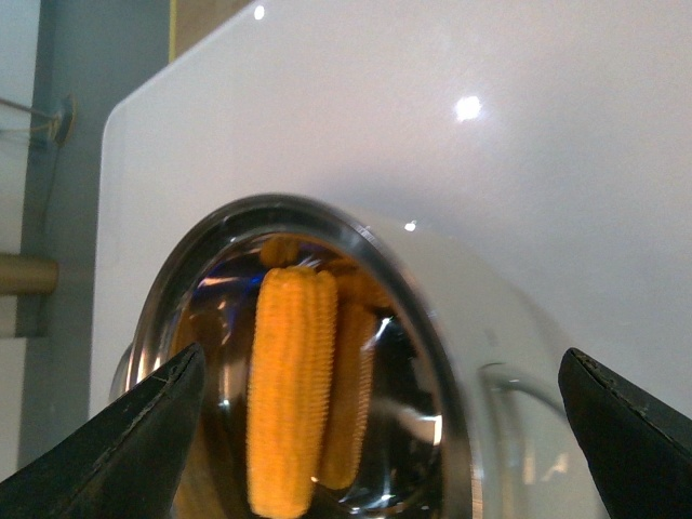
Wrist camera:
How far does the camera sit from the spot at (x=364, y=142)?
36.2 cm
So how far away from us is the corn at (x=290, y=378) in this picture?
26.4 cm
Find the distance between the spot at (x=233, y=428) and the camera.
32.4 cm
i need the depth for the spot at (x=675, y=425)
7.3 cm
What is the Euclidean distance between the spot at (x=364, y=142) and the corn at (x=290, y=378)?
20.5 cm
